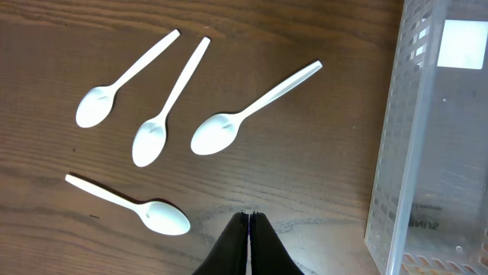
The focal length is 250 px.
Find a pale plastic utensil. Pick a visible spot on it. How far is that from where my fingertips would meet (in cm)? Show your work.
Where the fingertips would meet: pixel (243, 225), depth ≈ 9.5 cm
Pale plastic utensil: pixel (149, 140), depth ≈ 28.9 cm
Forward = object depth − fingertip depth = 28.9 − 9.5 = 19.4 cm
Right of the fingertips ≈ -11.2 cm
Down from the fingertips ≈ -3.0 cm
Distance = √(forward² + right² + down²) = √(19.4² + (-11.2)² + (-3.0)²) = 22.6 cm
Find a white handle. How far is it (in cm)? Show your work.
Location: (168, 39)
Edge pixels: (113, 87), (177, 31)
Span in the image = √((177 − 113)² + (87 − 31)²) = 85 px
Physical span ≈ 10.2 cm
Depth = focal length × physical span ÷ span in the image = 250 × 10.2 ÷ 85 = 30.0 cm
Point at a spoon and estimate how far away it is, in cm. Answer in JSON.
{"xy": [97, 101], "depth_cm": 29.6}
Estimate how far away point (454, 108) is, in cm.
24.4
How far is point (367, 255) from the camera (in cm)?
26.4
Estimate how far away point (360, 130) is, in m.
0.259
